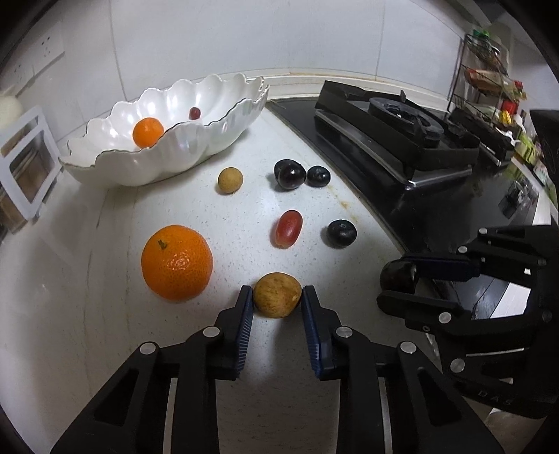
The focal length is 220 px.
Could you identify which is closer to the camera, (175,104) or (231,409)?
(231,409)

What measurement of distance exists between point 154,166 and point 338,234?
0.159 m

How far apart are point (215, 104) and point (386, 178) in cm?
28.3

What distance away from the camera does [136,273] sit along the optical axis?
0.137 m

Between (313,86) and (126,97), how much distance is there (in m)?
0.397

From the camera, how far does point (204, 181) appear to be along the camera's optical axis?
200 mm

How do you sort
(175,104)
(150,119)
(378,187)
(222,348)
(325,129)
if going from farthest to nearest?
(175,104)
(325,129)
(150,119)
(378,187)
(222,348)

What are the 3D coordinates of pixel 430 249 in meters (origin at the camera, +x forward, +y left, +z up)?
(0.143, -0.126, -0.010)

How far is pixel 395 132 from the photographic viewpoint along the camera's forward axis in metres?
0.178

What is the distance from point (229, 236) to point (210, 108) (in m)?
0.260

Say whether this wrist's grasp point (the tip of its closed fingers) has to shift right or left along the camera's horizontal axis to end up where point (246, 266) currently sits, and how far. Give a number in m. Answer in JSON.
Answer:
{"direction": "left", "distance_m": 0.021}

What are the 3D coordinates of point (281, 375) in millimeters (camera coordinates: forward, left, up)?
(101, -2, -77)

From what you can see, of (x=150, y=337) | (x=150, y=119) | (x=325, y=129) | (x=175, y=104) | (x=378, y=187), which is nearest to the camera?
(x=150, y=337)

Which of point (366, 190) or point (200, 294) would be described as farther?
point (366, 190)

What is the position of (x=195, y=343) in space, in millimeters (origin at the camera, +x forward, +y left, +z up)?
(70, 31, -41)

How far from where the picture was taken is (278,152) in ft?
0.760

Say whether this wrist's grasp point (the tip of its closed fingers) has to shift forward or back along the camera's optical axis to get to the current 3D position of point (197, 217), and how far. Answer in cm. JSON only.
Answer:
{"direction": "forward", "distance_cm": 4.1}

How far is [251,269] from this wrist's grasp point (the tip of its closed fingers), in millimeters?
24

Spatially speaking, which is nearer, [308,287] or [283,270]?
[308,287]

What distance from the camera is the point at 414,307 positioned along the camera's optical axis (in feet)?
0.313

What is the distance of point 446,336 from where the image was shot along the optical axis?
0.068 m

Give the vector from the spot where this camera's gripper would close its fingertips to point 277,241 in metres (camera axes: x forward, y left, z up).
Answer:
(0.018, 0.000, 0.032)

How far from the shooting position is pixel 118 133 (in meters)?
0.243

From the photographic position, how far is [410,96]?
1.519 feet

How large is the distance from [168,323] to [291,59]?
49.3cm

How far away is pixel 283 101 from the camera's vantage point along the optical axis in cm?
33.7

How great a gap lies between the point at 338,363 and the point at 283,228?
98mm
